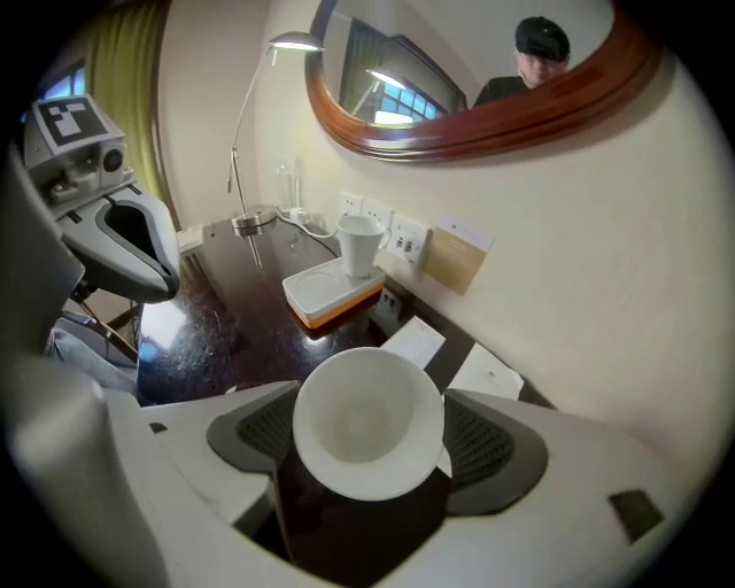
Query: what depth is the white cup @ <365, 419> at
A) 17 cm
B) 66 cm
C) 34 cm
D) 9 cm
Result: D) 9 cm
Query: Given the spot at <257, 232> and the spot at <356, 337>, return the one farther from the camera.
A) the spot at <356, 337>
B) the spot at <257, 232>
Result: B) the spot at <257, 232>
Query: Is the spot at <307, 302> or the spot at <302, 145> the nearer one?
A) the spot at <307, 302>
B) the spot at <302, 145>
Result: A) the spot at <307, 302>
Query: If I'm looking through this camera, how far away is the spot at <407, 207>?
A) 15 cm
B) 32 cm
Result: B) 32 cm
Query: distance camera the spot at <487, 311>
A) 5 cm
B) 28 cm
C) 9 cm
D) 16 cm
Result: B) 28 cm
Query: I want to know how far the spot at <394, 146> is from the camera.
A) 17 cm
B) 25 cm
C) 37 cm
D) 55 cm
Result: B) 25 cm
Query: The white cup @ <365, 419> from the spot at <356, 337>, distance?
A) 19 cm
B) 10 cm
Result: A) 19 cm
